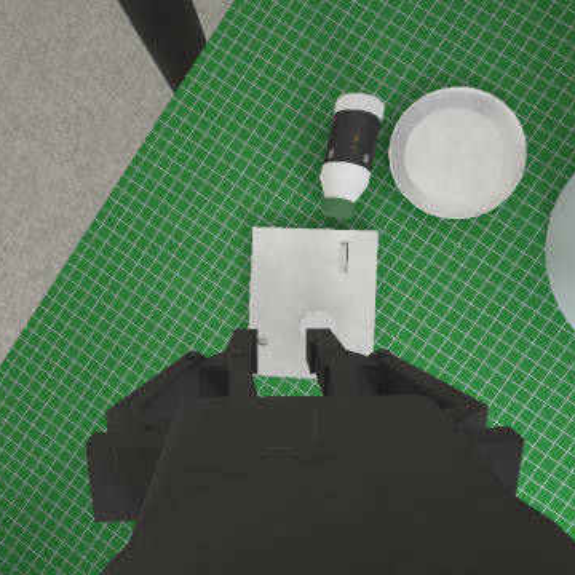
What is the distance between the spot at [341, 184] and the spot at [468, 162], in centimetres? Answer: 13.9
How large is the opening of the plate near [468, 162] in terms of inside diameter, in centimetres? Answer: 12.7
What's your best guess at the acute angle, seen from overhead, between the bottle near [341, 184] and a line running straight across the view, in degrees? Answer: 78
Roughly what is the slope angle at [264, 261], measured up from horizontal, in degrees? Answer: 0
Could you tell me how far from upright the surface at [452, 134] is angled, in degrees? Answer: 90
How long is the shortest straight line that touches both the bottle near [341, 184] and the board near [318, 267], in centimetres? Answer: 1.0
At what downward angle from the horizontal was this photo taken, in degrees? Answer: 89
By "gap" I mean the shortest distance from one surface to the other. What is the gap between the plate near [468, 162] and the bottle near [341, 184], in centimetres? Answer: 1.7
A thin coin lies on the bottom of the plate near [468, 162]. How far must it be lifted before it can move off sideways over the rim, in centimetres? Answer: 0.7
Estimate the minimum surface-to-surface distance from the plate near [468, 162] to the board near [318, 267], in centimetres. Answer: 4.2
